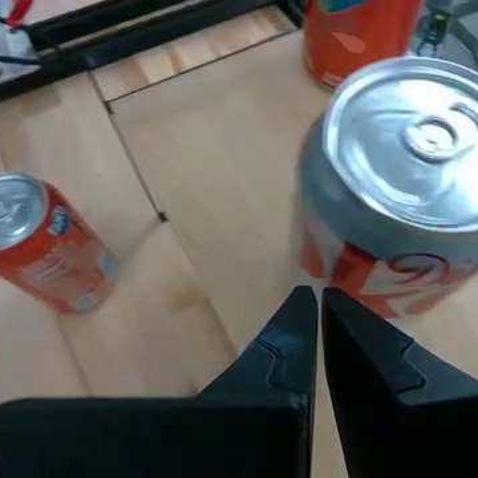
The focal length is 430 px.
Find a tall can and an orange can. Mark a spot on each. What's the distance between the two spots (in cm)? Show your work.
Tall can: at (27, 237), depth ≈ 25.3 cm
Orange can: at (357, 28), depth ≈ 22.5 cm
Difference across the image ≈ 21.9 cm
Depth difference = 25.3 - 22.5 = 2.8 cm
Distance = sqrt(difference across the image^2 + depth difference^2) = sqrt(21.9^2 + 2.8^2) = 22.1 cm
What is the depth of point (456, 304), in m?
0.217
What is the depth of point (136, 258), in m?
0.378
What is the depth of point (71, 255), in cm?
28.6
